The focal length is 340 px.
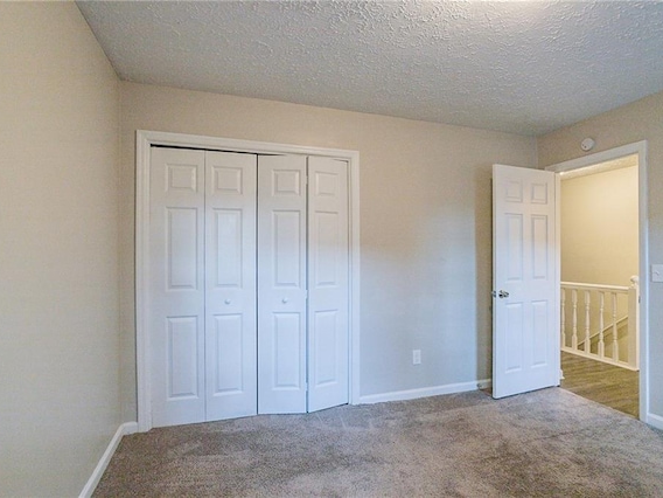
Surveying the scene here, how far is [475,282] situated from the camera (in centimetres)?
306

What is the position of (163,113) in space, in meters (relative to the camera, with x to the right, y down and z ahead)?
(-1.16, -0.93, 2.36)

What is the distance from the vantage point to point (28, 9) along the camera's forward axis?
1.19 metres

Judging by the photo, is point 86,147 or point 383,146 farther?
point 383,146

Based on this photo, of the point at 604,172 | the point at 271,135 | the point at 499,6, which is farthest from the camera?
the point at 604,172

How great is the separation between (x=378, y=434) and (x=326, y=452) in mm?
409

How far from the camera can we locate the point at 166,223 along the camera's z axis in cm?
237

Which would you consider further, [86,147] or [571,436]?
[571,436]

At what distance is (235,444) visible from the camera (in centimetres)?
216

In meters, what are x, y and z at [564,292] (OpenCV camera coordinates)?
(3.16, 0.59, 4.47)

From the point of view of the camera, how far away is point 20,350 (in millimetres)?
1155

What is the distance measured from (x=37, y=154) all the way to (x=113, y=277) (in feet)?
3.49

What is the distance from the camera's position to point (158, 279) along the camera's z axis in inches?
92.8

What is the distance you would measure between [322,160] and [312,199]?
326mm

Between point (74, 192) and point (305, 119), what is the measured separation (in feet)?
5.31

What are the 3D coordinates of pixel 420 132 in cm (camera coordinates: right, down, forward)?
(78, -102, 292)

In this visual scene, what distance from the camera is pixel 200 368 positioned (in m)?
2.44

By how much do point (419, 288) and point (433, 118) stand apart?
1.47m

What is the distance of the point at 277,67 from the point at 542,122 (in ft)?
7.67

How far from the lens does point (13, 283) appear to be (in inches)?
44.1

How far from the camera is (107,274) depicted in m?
2.04

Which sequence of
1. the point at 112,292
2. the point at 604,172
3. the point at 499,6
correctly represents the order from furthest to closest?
the point at 604,172 > the point at 112,292 > the point at 499,6

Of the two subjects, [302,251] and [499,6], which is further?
[302,251]
